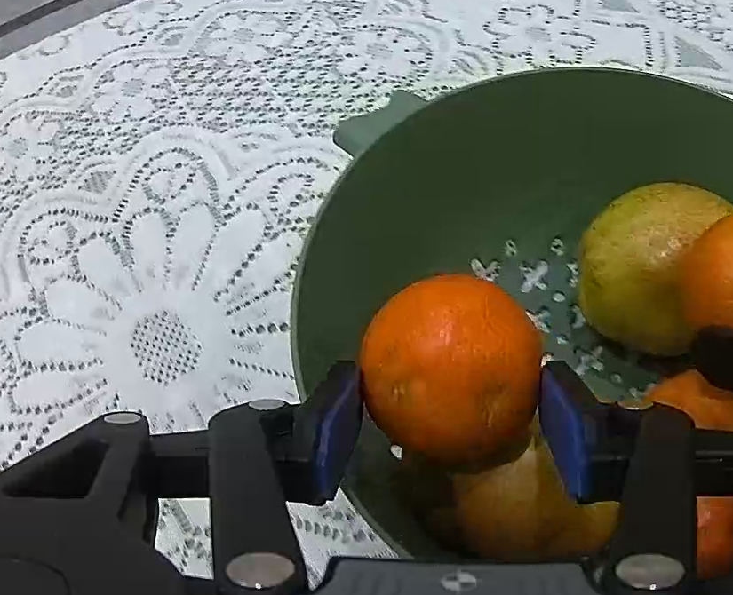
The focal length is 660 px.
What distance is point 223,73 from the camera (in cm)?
37.0

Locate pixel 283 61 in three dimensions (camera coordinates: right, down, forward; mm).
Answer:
(-51, -137, 371)

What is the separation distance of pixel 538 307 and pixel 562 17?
0.222m

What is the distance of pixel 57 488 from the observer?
3.39 inches

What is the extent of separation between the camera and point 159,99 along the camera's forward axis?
363 mm

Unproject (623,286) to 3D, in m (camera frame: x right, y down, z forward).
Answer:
(0.084, -0.003, 0.206)

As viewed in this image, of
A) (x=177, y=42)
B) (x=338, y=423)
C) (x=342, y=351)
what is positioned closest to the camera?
(x=338, y=423)

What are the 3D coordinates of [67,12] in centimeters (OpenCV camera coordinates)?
(-65.3, -57.3, 121.0)

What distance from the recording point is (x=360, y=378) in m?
0.151

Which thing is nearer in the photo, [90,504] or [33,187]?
[90,504]

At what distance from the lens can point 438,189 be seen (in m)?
0.234

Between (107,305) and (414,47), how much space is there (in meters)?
0.226

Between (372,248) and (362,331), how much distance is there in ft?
0.092

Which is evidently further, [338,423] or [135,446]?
[338,423]

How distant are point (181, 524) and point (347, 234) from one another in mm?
125

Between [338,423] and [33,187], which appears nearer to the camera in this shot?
[338,423]

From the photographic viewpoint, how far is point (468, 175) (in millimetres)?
237

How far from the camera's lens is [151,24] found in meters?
0.408

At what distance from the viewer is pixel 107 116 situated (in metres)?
0.359

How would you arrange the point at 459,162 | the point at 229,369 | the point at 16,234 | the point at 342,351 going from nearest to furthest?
the point at 342,351
the point at 459,162
the point at 229,369
the point at 16,234

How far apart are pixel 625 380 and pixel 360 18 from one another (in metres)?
0.279

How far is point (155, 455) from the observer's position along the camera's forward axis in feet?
0.325

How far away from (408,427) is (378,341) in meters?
0.021
